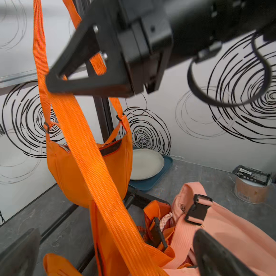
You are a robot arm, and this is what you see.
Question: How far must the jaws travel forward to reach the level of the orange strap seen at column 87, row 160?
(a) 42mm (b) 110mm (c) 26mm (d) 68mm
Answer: d

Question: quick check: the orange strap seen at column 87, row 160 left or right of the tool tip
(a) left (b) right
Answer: a

